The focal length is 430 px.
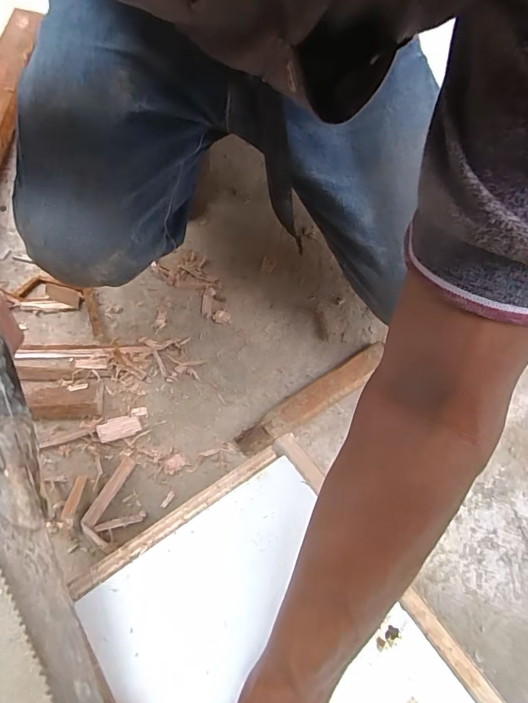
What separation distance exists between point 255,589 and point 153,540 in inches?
3.72

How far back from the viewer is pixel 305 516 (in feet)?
1.259

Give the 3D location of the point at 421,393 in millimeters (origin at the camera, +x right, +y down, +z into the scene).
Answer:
(80, 21, 218)

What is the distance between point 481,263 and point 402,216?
9.96 inches

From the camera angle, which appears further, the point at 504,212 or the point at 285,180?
the point at 285,180

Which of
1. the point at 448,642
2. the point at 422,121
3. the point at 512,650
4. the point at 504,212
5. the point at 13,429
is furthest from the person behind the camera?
the point at 512,650

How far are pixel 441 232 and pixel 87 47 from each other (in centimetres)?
33.8

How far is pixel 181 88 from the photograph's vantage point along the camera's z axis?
37.9 centimetres

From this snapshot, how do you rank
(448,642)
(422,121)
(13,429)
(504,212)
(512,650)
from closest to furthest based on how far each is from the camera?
(504,212), (13,429), (448,642), (422,121), (512,650)

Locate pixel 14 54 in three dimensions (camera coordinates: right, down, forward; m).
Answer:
(-0.397, -0.472, 0.683)

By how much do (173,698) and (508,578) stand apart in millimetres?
387

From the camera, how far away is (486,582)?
48.6 cm

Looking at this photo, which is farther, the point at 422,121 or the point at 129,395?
the point at 129,395

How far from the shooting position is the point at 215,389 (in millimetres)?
555

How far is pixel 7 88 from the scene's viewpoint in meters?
0.660

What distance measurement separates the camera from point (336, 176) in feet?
1.347

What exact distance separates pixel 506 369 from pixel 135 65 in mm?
364

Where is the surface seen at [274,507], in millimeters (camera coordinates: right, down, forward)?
(10, 142, 390)

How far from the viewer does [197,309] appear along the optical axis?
597mm

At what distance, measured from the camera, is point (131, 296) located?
1.977 ft

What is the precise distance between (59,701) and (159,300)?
0.436 metres

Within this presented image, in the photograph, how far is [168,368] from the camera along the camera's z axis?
561 millimetres

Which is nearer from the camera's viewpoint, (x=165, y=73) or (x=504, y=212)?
(x=504, y=212)
